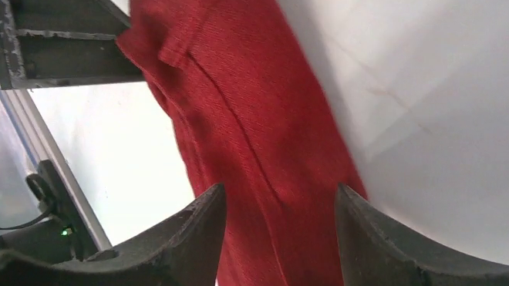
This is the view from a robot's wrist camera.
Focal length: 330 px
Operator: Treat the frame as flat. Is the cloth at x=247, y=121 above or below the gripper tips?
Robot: above
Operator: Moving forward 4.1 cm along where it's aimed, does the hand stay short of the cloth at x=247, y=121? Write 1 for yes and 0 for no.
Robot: 0
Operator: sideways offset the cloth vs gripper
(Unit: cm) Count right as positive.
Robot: -1.6
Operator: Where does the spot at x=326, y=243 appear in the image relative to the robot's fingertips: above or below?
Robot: below
